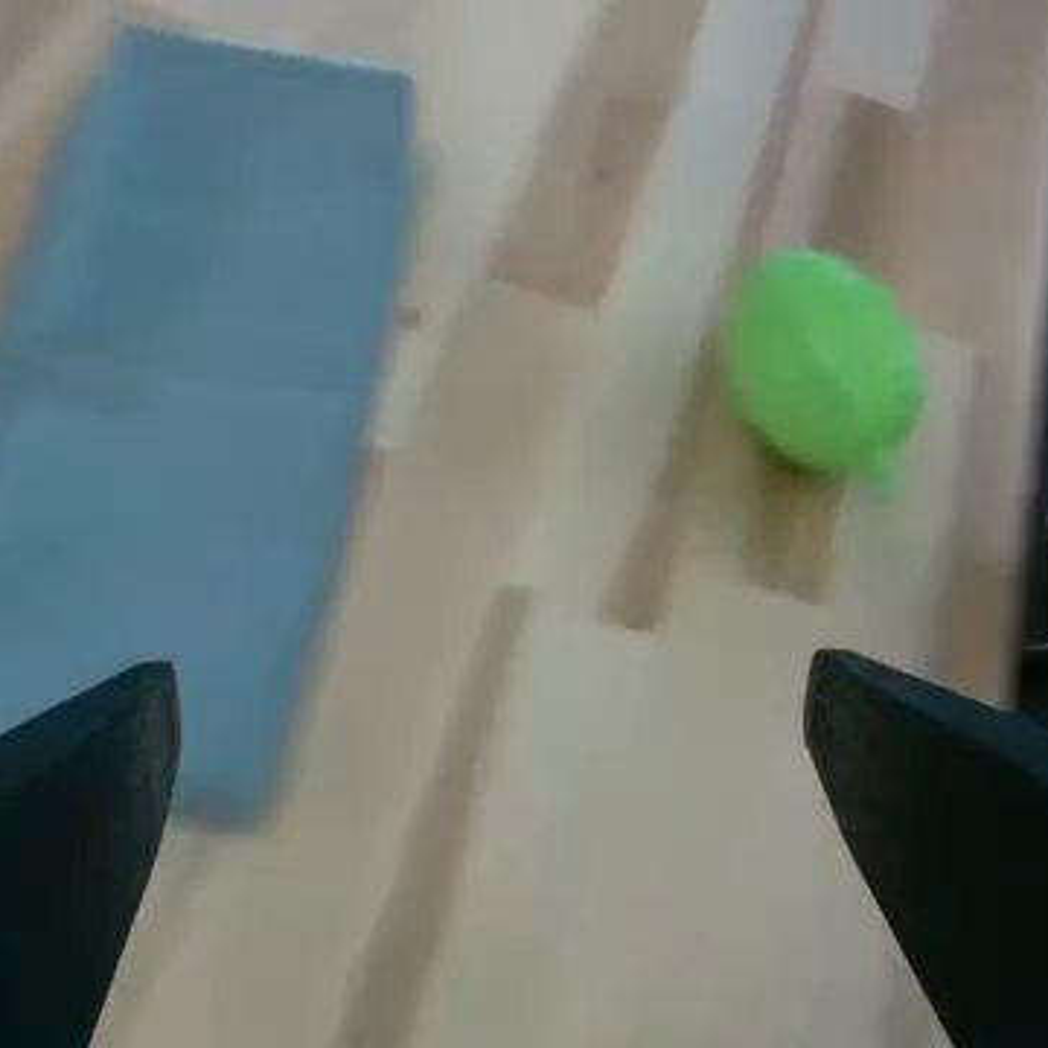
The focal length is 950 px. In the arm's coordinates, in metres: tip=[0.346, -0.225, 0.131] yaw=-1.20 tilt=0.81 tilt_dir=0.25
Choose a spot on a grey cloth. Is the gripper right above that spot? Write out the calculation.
Grey cloth: at (112, 537)
Spot straight below the gripper: (375, 857)
Error right in the image ≈ -0.072 m
Error up in the image ≈ 0.076 m
Image right, in the arm's axes = (cos(yaw), sin(yaw)) = (cos(-1.20), sin(-1.20)) = (0.362, -0.932)
Image up, in the arm's axes = (-sin(yaw), cos(yaw)) = (0.932, 0.362)
Move = error right · image right + error up · image up = -0.072 · (0.362, -0.932) + 0.076 · (0.932, 0.362) = (0.045, 0.095) m
Target = tip + move = (0.346, -0.225) + (0.045, 0.095) = (0.391, -0.130) m
Distance to move = √(0.045² + 0.095²) = 0.105 m
Lined up (within 0.02 m)? 0.105 ≥ 0.02, so no
